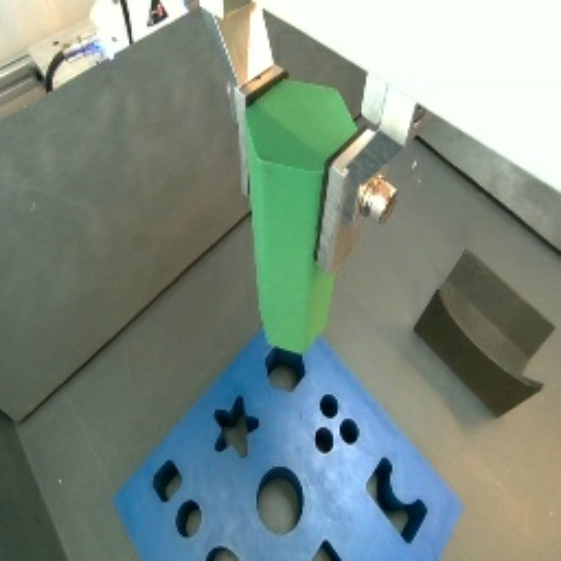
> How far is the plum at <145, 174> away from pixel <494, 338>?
I can't answer that: there isn't a plum in the photo.
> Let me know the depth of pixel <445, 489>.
Depth: 31.4 cm.
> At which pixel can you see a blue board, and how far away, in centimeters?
<165, 485>, 33.9 cm
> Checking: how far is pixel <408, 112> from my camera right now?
About 8.9 cm from the camera.
